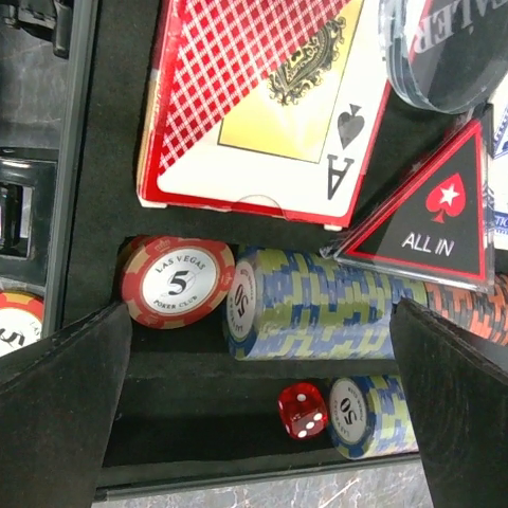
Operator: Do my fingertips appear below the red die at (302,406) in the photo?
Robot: No.
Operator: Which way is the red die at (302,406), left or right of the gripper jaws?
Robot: The red die at (302,406)? right.
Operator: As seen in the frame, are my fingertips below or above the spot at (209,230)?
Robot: In the frame, the fingertips are below the spot at (209,230).
